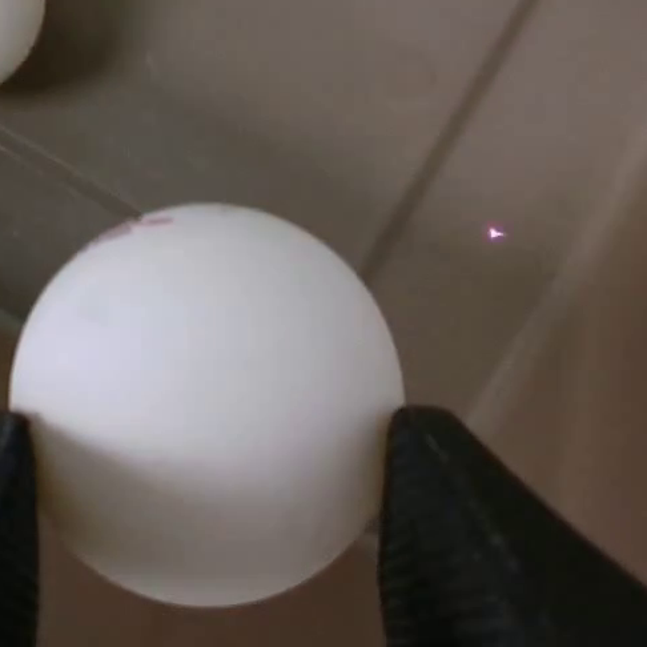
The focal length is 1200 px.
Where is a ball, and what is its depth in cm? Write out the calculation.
Location: (203, 369)
Opposite edges: (156, 213), (267, 597)
Apparent size = sqrt((267 - 156)**2 + (597 - 213)**2) = 400 px
Actual size ~ 3.8 cm
Depth = focal length * actual size / apparent size = 1200 * 3.8 / 400 = 11.4 cm
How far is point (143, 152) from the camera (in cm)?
25.0
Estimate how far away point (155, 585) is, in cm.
11.4
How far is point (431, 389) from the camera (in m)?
0.237
